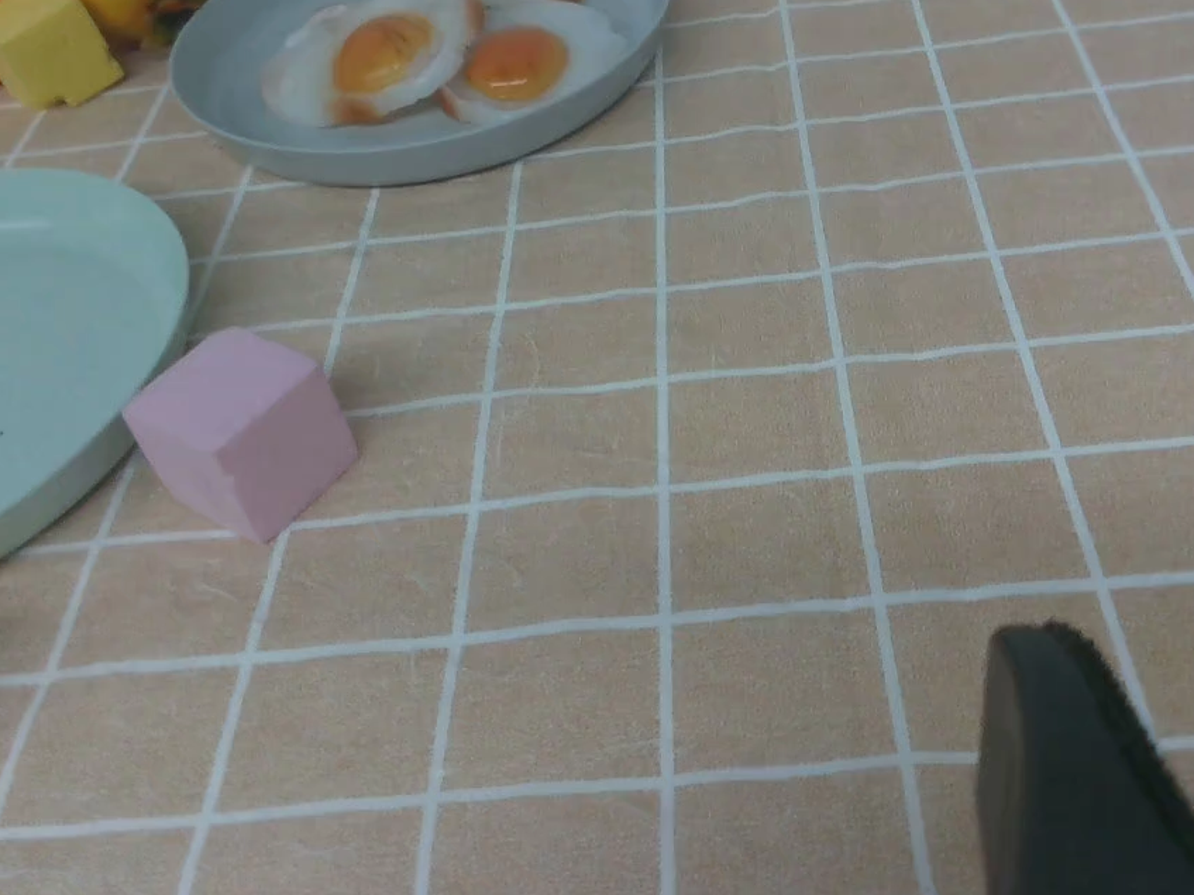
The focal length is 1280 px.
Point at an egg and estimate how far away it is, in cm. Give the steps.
Pixel: (549, 45)
Endpoints: (442, 88), (607, 20)
Size in the image = √((607 − 442)² + (88 − 20)²) = 178 px
Physical size ≈ 6.7 cm
Depth = focal length × physical size ÷ size in the image = 1280 × 6.7 ÷ 178 = 48.2 cm
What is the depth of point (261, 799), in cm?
26.9
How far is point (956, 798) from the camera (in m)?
0.249
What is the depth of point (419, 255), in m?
0.401
